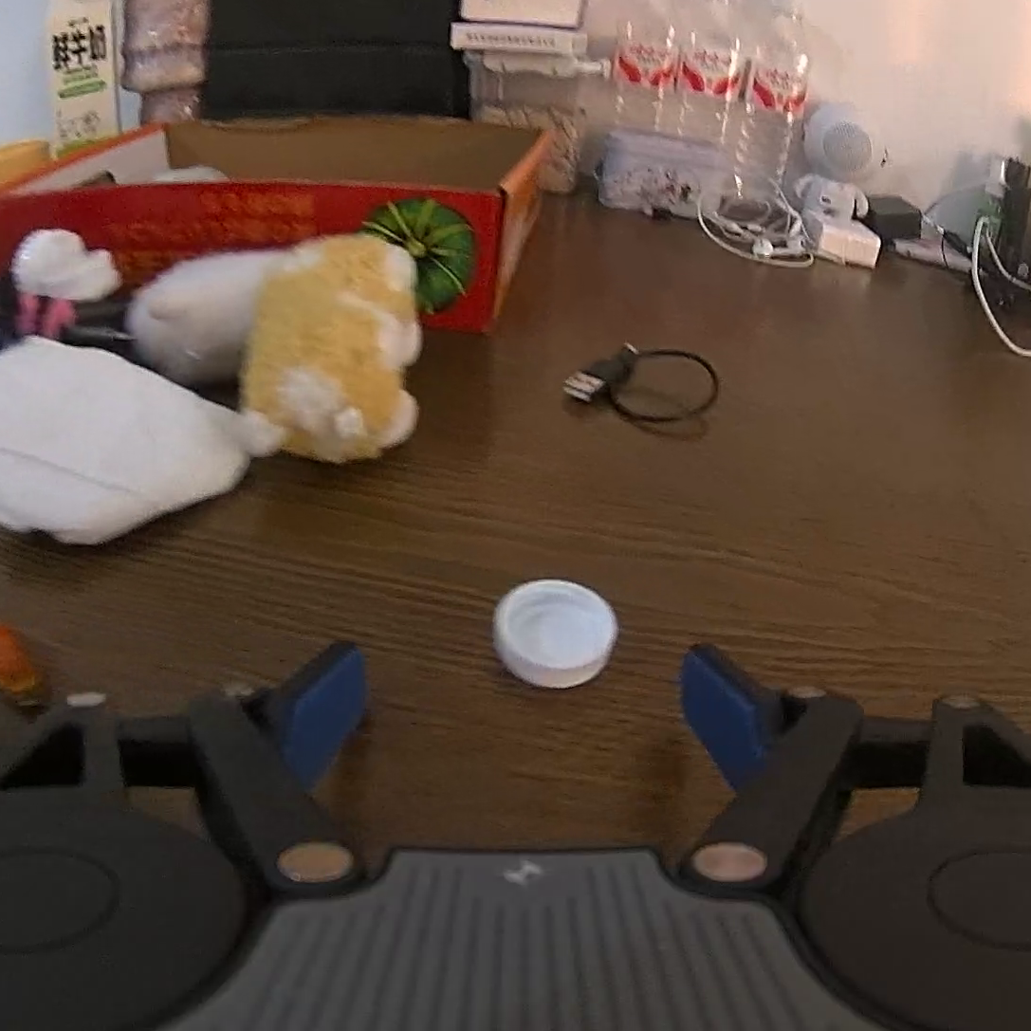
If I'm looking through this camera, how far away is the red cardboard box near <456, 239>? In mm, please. 302mm.
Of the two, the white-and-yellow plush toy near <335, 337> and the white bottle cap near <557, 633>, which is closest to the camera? The white bottle cap.
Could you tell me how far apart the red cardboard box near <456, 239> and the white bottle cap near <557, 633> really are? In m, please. 0.20m.
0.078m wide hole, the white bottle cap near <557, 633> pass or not Yes.
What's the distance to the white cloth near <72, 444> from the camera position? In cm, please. 20cm.
